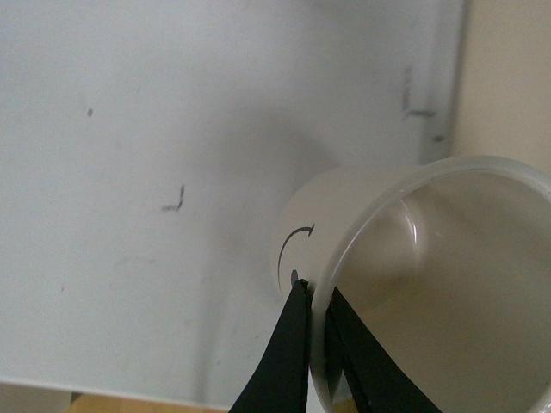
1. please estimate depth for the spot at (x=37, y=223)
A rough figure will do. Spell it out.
twenty-one centimetres
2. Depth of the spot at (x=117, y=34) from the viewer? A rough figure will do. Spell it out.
twenty-one centimetres
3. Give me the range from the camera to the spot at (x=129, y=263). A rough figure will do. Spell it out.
twenty-one centimetres
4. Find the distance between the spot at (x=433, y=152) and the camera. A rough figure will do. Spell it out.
twenty-one centimetres
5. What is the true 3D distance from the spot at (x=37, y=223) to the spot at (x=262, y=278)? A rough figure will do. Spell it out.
fourteen centimetres
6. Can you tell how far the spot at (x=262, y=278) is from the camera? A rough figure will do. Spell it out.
twenty-one centimetres
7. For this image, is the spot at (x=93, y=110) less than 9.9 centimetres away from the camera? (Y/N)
N
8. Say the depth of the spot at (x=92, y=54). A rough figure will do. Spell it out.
twenty-one centimetres
